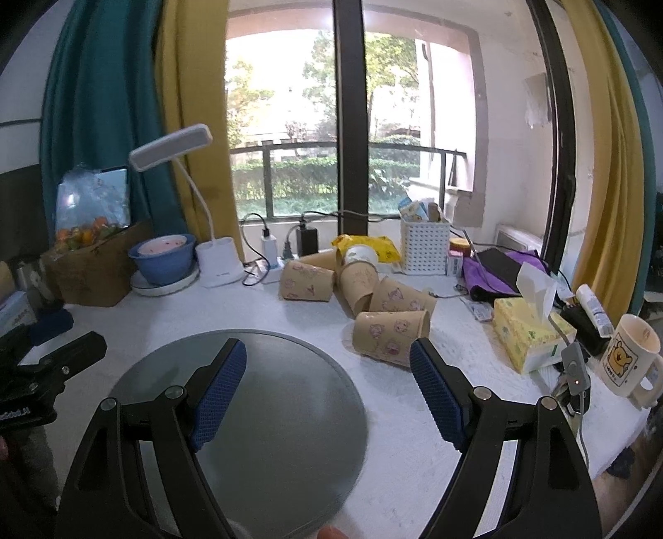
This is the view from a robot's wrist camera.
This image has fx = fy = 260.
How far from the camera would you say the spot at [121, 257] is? 1.4 ft
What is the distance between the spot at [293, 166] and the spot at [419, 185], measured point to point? 3.6 ft
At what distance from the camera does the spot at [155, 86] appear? 1.1 ft
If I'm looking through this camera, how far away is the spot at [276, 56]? 4.8 ft
